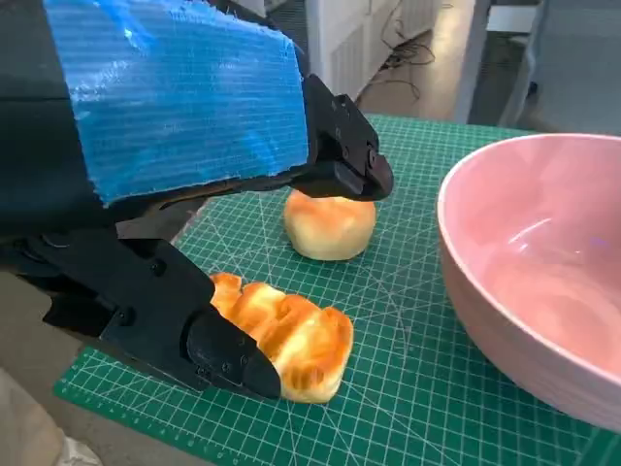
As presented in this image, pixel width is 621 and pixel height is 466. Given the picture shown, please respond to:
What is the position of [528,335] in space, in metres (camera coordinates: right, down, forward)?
(0.089, 0.041, 0.153)

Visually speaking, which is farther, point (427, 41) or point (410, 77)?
point (427, 41)

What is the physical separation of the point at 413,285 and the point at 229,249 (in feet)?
0.51

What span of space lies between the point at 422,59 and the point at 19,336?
8.331 ft

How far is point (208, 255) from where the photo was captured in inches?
12.87

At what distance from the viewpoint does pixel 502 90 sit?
4.172 ft

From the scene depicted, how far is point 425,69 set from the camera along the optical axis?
7.695 feet

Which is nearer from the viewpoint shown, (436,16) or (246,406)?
(246,406)

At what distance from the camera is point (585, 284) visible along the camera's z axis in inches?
10.64

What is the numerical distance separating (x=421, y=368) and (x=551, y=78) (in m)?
0.96

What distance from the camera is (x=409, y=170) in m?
0.41

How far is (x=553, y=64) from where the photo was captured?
885 millimetres

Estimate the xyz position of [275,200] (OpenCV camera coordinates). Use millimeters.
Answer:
(-34, -34, 378)

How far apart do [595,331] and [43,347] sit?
1.22 meters

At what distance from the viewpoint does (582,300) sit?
0.864 ft

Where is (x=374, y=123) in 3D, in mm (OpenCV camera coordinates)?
(82, -142, 485)

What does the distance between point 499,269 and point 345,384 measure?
144 millimetres

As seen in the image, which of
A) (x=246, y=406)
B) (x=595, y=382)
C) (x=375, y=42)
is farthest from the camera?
(x=375, y=42)

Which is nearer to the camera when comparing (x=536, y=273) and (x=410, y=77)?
(x=536, y=273)

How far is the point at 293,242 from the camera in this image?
314 mm

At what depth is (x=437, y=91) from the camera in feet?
6.90

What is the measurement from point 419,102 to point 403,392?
202.7cm

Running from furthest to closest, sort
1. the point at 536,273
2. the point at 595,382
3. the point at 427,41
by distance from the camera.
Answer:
the point at 427,41 > the point at 536,273 > the point at 595,382
